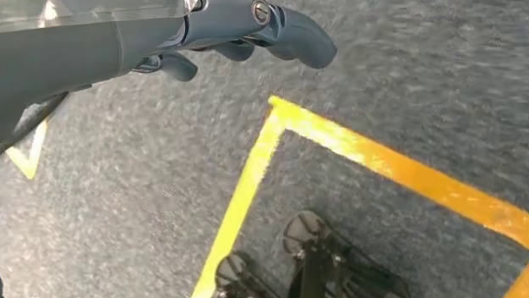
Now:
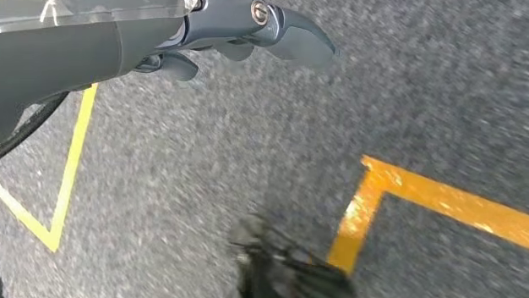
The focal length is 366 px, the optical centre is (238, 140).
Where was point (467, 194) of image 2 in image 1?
[519, 209]
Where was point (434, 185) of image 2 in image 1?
[481, 196]
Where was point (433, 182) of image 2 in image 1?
[480, 192]
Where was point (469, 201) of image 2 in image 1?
[520, 218]
